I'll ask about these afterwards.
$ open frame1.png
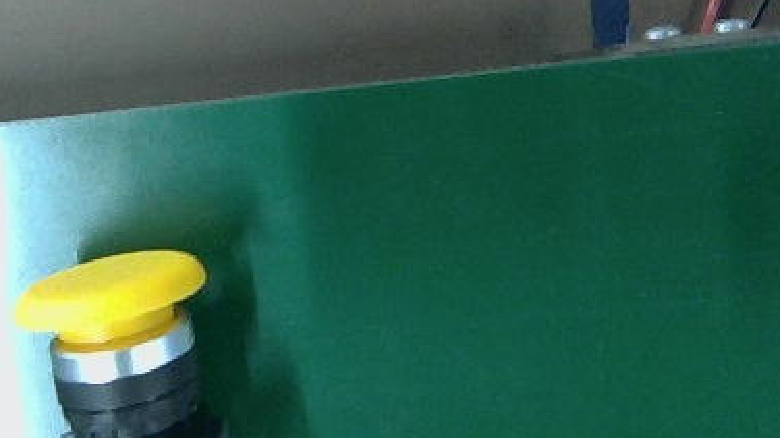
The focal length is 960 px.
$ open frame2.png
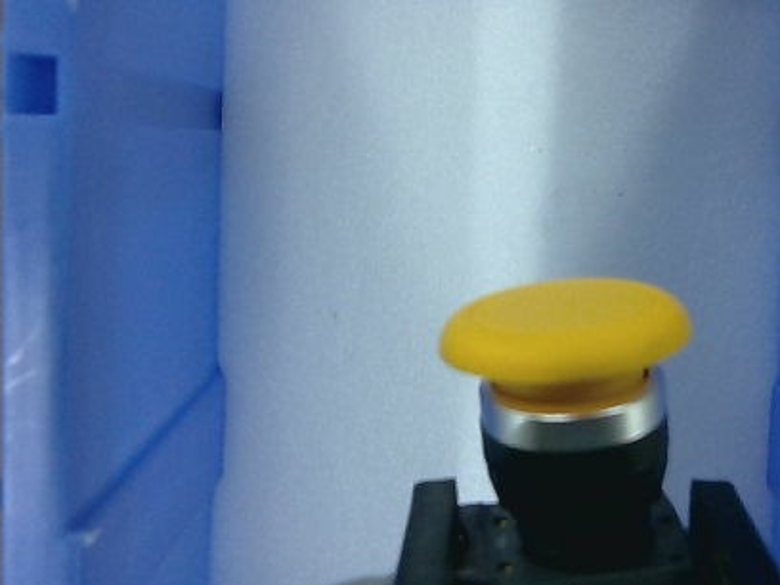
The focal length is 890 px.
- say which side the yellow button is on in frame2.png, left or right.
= right
